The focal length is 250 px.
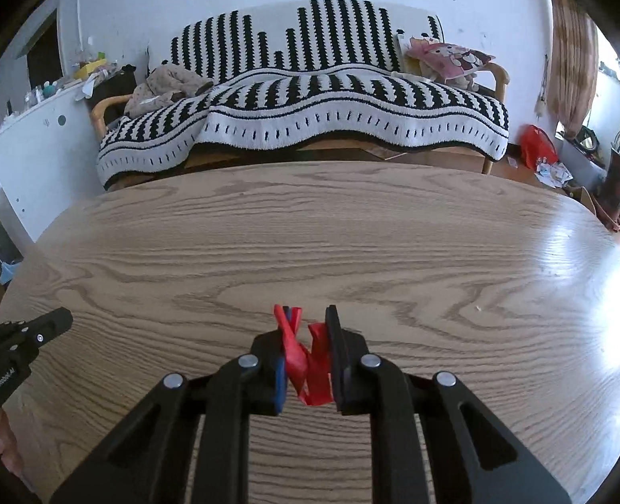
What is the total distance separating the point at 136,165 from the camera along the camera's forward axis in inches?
27.72

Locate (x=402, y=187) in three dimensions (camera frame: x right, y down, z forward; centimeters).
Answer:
(10.0, -7.0, 24.8)

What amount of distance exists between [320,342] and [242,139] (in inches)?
28.14

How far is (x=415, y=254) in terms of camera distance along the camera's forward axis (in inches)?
7.18

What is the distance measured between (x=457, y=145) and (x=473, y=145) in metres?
0.071

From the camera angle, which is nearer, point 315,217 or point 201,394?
point 201,394

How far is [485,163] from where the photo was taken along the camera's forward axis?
2.614ft

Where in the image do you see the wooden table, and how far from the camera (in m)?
[348, 241], 0.197 m

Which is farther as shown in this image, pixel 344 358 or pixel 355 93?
pixel 355 93

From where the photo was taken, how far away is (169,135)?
0.654m

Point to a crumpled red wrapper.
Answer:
(310, 361)

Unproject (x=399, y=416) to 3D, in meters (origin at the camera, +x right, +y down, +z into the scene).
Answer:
(0.024, 0.044, 0.052)

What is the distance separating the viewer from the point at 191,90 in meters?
0.760

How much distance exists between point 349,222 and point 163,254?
0.177 m

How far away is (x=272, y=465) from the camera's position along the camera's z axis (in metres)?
0.090

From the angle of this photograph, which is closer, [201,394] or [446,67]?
[201,394]

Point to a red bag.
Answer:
[537,147]

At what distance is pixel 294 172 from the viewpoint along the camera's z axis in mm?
281

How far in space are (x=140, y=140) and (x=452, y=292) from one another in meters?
0.963

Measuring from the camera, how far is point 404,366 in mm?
124
